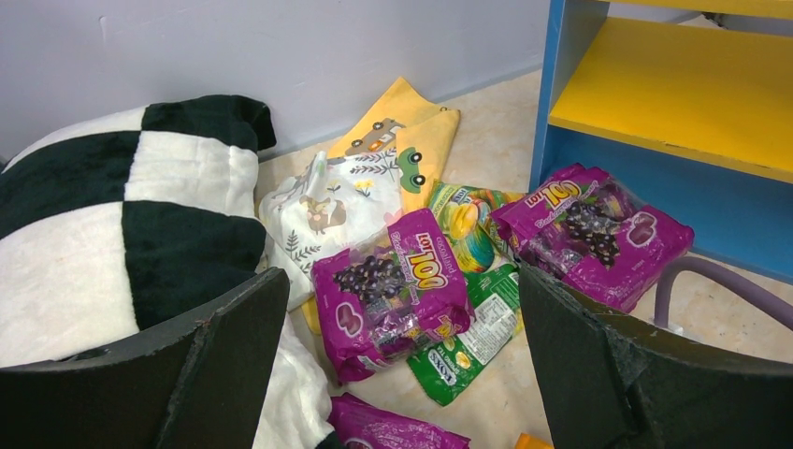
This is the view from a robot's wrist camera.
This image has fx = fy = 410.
> Considering the gripper fingers open to 0.1 m, is the purple bag at 395,308 narrow enough to fit between them? (Y/N)
N
> Camera directions only: what left/right, up/down and forward/back move takes the purple bag at 395,308 to the green bag at 447,365?
0.05 m right; 0.06 m down; 0.02 m forward
